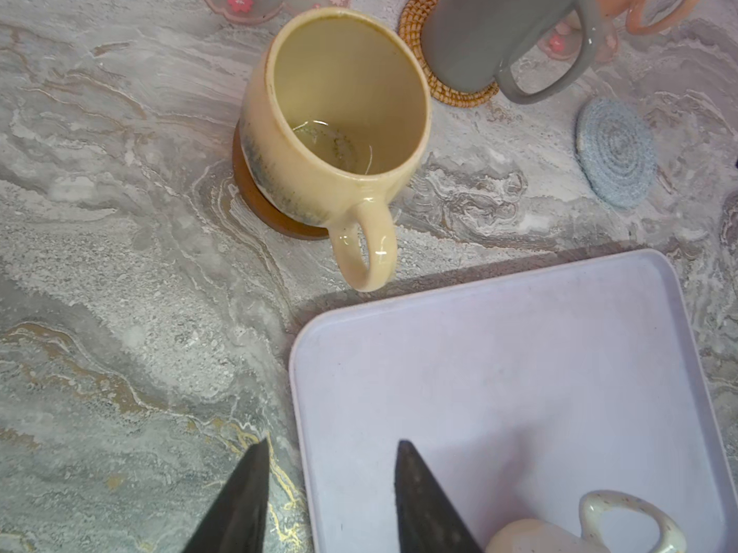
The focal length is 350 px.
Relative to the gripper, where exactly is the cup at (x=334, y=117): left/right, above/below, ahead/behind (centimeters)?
0.1 centimeters to the right, then 6.0 centimeters up, then 19.5 centimeters forward
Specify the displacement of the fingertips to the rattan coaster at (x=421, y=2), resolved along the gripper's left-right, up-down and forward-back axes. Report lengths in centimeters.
8.0 centimeters to the right, then 13.8 centimeters up, then 31.4 centimeters forward
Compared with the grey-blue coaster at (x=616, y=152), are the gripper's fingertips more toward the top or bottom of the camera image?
bottom
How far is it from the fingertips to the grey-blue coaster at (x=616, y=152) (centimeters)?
41.0 centimeters
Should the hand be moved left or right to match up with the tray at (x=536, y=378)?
right
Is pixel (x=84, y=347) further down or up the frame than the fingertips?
up
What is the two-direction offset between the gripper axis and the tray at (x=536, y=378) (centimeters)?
16.7 centimeters to the right, then 12.4 centimeters down
